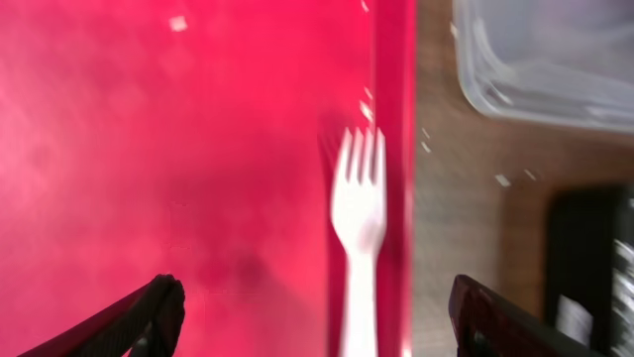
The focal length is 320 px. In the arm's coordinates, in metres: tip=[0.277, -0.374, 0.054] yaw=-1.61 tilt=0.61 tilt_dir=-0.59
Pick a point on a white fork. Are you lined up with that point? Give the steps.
White fork: pixel (358, 209)
Spot straight below the gripper: (275, 260)
Error right in the image ≈ 0.036 m
Error up in the image ≈ 0.023 m
Image right, in the arm's axes = (cos(yaw), sin(yaw)) = (cos(-1.61), sin(-1.61)) = (-0.039, -0.999)
Image up, in the arm's axes = (-sin(yaw), cos(yaw)) = (0.999, -0.039)
Move = error right × image right + error up × image up = 0.036 × (-0.039, -0.999) + 0.023 × (0.999, -0.039) = (0.022, -0.037) m
New position = tip + move = (0.277, -0.374) + (0.022, -0.037) = (0.299, -0.411) m
Length of the move = √(0.022² + (-0.037)²) = 0.043 m
Lined up (within 0.02 m)? 0.043 ≥ 0.02, so no
